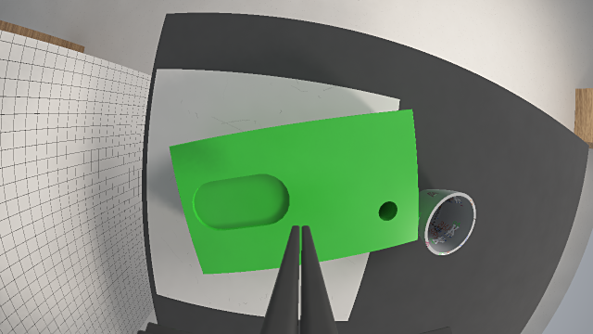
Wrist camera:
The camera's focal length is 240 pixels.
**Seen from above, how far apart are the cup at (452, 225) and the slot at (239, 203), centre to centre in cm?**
19.4

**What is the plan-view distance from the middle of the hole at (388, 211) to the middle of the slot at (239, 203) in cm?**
10.9

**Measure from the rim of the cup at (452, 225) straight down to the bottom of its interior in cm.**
4.8

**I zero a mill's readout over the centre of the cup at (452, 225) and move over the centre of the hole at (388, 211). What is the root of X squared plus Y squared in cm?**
8.7

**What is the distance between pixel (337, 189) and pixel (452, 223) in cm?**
16.3

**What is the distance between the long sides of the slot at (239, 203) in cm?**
3.7

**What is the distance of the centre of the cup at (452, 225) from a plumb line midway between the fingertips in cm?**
15.4

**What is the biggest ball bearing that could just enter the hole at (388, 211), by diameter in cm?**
1.6

